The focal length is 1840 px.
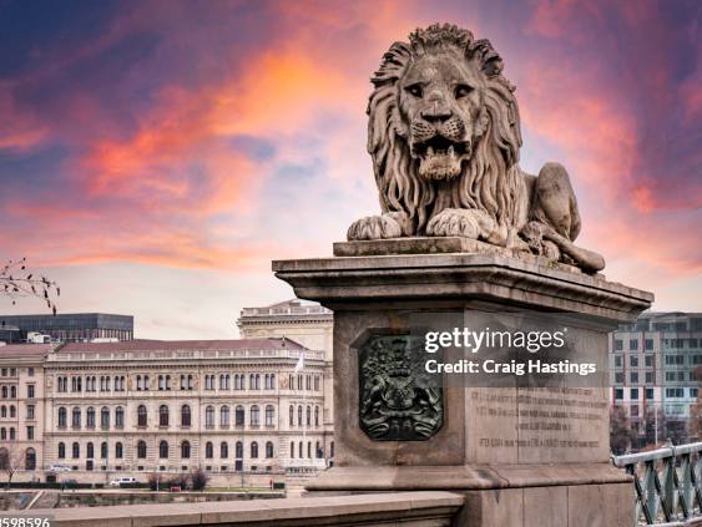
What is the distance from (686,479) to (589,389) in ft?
23.9

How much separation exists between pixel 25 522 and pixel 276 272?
4543 mm

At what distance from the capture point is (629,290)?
14974 millimetres

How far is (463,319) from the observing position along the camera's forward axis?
40.0ft

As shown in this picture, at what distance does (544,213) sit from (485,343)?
2387 mm

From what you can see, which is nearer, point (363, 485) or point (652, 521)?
point (363, 485)

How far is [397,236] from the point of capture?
504 inches

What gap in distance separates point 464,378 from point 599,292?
90.4 inches

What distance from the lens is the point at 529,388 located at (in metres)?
13.2

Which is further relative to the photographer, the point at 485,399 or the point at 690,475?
the point at 690,475

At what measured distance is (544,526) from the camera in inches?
504

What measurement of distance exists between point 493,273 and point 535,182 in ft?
9.54

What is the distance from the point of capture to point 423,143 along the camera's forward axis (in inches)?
514

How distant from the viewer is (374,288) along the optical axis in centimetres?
1228

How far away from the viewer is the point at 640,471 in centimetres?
2145

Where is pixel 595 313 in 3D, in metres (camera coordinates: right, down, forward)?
(1.89, 0.39, 14.29)

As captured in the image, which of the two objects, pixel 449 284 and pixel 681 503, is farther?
pixel 681 503

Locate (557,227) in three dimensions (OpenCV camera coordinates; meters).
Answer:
(1.63, -0.29, 14.55)

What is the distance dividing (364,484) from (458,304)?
52.5 inches

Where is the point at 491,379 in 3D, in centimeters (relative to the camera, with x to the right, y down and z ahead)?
(95, 79, 1251)

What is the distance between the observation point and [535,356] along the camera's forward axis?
43.6 feet
